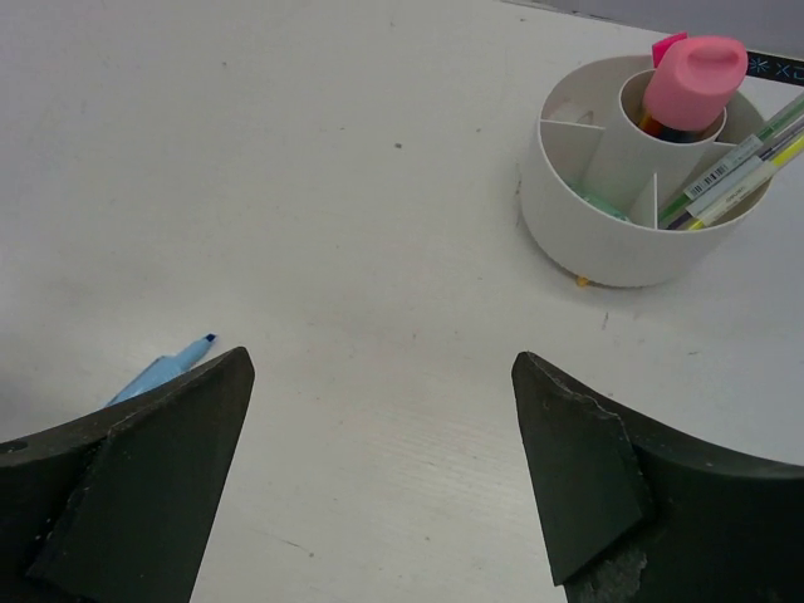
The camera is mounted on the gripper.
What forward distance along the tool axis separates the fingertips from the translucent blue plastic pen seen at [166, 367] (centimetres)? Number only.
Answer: 10.5
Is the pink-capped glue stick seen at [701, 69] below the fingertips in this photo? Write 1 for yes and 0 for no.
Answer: 0
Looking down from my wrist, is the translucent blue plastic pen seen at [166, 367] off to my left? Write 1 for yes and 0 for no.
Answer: 1
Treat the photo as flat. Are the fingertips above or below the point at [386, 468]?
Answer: above
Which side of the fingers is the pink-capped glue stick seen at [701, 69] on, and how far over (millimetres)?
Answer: right by 161
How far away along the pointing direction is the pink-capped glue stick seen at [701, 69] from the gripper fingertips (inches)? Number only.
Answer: 6.9
